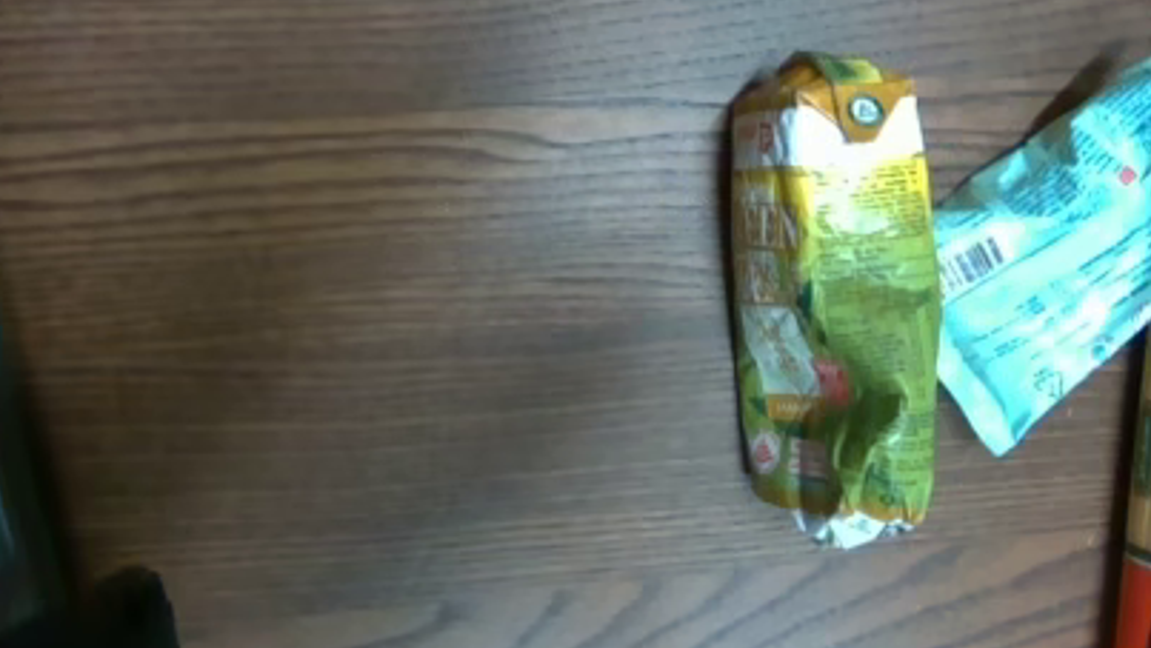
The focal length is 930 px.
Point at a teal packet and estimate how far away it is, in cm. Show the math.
Position in the image: (1121, 215)
Endpoints: (1026, 140), (1148, 319)
Apparent size = √((1148 − 1026)² + (319 − 140)²) = 217 px
Physical size ≈ 7.1 cm
Depth = focal length × physical size ÷ apparent size = 930 × 7.1 ÷ 217 = 30.4 cm
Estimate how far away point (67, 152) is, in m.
0.276
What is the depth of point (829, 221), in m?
0.256
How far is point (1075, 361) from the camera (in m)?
0.304
